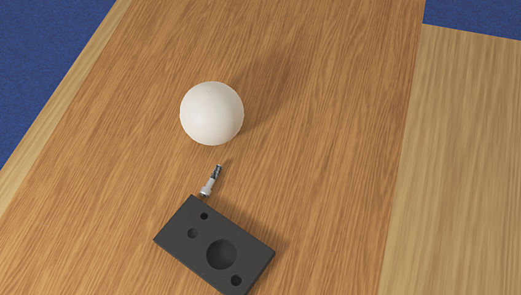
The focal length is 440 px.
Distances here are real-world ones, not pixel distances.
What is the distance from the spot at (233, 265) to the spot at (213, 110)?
14.7 cm.
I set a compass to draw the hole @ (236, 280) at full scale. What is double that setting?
1.0 cm.
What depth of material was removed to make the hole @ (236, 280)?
0.7 cm.
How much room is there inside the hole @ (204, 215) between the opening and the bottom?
0.9 cm.
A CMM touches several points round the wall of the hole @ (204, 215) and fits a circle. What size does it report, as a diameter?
0.8 cm.
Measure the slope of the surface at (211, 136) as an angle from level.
78 deg.
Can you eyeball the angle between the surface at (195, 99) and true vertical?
69 deg.
